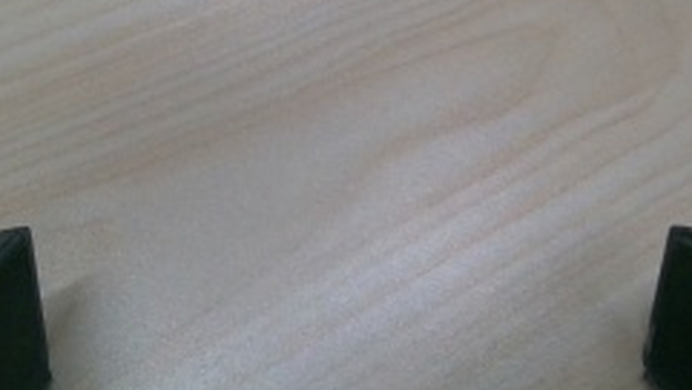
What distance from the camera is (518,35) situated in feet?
0.430

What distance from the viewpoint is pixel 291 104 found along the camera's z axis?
119mm

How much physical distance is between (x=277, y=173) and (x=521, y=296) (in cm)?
4.6

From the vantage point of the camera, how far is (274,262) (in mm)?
104

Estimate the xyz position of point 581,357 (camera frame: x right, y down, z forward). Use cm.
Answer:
(3.7, 2.6, 10.2)

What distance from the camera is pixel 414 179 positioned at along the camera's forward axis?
11.4 centimetres

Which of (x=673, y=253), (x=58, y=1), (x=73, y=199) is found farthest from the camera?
(x=58, y=1)

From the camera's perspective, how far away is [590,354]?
0.102 m

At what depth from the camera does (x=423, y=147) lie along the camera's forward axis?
4.60 inches

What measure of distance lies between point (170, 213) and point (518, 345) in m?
0.061

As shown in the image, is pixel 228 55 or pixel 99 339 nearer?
pixel 99 339

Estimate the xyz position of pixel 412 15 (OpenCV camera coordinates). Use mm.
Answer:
(13, -37, 132)

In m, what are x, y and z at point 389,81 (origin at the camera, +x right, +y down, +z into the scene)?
(0.008, -0.022, 0.123)

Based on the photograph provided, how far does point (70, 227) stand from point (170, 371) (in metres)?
0.031

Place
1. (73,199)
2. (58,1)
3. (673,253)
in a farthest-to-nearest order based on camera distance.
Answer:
(58,1) > (73,199) > (673,253)

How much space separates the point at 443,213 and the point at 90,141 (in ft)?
0.214

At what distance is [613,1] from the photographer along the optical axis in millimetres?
138

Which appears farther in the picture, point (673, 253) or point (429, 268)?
point (429, 268)

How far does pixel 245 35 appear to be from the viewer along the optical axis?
12.5 cm

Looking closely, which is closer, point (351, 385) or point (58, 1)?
point (351, 385)

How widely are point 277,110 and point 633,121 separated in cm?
6.7

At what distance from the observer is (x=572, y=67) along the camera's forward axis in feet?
0.420

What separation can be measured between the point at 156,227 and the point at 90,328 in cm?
2.0
